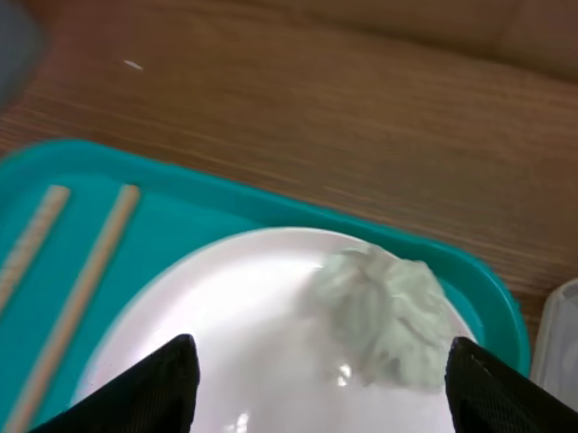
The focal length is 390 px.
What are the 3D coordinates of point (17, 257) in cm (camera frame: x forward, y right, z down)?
(22.0, -14.5, 2.2)

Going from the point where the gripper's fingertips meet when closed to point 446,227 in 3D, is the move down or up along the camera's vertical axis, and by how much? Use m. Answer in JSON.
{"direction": "up", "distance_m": 0.028}

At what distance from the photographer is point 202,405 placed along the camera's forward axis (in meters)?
0.185

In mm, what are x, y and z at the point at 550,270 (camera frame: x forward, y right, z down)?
(201, 143, 29)

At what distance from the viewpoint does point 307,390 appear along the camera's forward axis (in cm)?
18.5

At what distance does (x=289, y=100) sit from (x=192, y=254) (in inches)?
4.74

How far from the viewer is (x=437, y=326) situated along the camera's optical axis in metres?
0.177

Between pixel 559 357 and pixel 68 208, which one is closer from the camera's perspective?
pixel 559 357

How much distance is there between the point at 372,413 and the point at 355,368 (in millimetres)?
21

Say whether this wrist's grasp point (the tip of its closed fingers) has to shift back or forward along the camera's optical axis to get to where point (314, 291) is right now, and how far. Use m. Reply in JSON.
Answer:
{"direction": "forward", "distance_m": 0.103}

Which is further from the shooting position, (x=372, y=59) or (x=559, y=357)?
(x=372, y=59)

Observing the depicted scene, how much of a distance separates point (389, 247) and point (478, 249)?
53 millimetres

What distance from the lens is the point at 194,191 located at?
22.2cm

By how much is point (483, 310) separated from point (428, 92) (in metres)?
0.143

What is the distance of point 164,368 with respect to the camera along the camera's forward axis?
0.078m

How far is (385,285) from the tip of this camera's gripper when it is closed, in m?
0.091

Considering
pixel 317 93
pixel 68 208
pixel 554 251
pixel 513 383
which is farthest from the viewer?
pixel 317 93

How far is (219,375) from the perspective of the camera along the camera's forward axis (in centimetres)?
18.9

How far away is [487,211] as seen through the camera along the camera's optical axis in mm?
216

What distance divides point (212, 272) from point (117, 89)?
0.151 m

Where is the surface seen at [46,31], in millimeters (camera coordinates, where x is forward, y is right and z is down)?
(288, -171, -131)

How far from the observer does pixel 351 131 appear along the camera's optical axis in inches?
9.52

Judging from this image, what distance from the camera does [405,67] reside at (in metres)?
0.257

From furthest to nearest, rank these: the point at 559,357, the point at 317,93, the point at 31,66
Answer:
1. the point at 31,66
2. the point at 317,93
3. the point at 559,357

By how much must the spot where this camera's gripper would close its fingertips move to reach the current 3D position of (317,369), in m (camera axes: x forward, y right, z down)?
(0.092, 0.006, 0.039)

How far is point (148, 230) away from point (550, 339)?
213 mm
